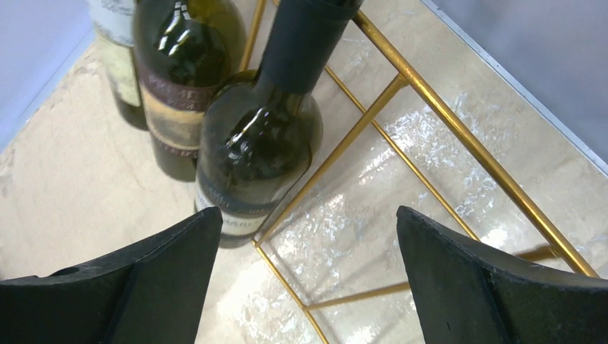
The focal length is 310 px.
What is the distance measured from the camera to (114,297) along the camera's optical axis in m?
0.067

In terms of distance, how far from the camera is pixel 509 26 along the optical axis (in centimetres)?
28.2

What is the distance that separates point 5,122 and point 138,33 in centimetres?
45.8

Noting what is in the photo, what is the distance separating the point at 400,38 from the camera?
325 millimetres

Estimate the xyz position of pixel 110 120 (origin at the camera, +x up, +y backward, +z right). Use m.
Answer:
(0.077, -0.422, -0.273)

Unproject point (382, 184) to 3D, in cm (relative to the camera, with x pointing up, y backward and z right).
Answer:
(-0.9, -32.7, 7.6)

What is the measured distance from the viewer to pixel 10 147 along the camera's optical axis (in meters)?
0.471

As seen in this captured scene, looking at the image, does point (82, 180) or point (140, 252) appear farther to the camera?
point (82, 180)

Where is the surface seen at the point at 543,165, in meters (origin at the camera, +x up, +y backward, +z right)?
(0.011, -0.289, 0.219)

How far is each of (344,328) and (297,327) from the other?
0.177ft

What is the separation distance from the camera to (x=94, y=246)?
0.425m

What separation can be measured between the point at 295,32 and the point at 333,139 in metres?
0.226

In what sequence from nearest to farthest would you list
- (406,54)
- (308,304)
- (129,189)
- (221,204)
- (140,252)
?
1. (140,252)
2. (221,204)
3. (406,54)
4. (308,304)
5. (129,189)

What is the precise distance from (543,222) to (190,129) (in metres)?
0.230

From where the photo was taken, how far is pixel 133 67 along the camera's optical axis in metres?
0.270

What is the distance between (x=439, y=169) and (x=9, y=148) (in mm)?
612

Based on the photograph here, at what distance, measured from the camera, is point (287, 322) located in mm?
351

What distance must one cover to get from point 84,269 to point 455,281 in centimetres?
9.7

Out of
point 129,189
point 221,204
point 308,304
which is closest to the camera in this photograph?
point 221,204

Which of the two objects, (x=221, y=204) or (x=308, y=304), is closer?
(x=221, y=204)

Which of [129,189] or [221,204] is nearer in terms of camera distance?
[221,204]

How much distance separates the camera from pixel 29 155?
46.0 cm

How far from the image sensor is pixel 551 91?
291 millimetres
